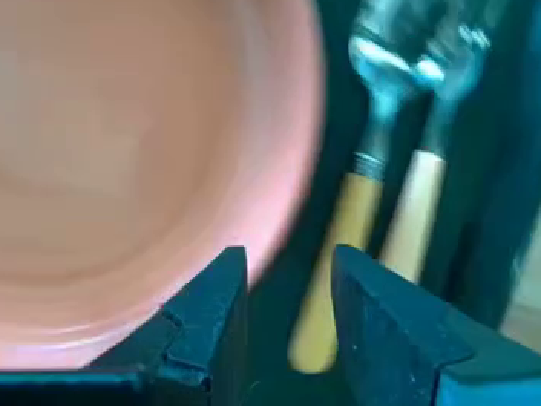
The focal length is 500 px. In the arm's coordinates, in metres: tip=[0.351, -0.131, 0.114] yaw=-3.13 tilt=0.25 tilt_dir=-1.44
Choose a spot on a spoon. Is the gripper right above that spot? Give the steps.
Spoon: pixel (396, 28)
Spot straight below the gripper: (281, 206)
Gap right in the picture ~ 0.051 m
Gap up in the picture ~ 0.073 m
Picture right, in the arm's axes = (cos(yaw), sin(yaw)) = (cos(-3.13), sin(-3.13)) = (-1.000, -0.012)
Picture up, in the arm's axes = (-sin(yaw), cos(yaw)) = (0.012, -1.000)
Move = gap right * picture right + gap up * picture up = 0.051 * (-1.000, -0.012) + 0.073 * (0.012, -1.000) = (-0.050, -0.074) m
Target = tip + move = (0.351, -0.131) + (-0.050, -0.074) = (0.301, -0.205) m
Distance to move = sqrt((-0.050)**2 + (-0.074)**2) = 0.089 m
Lined up (within 0.02 m)? 0.089 >= 0.02, so no
